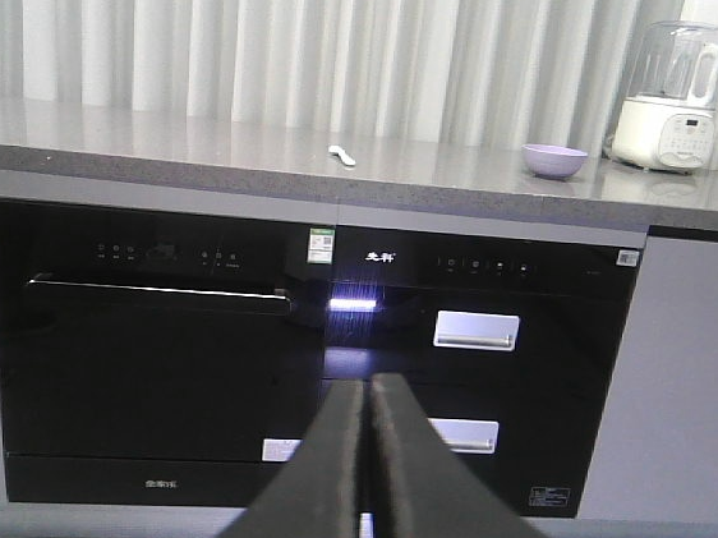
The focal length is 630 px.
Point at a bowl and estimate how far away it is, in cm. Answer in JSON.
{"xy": [548, 161], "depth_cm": 127.2}
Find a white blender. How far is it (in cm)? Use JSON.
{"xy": [664, 132], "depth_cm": 152.0}
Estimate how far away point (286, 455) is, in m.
1.264
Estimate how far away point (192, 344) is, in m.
1.161
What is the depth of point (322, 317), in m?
1.176
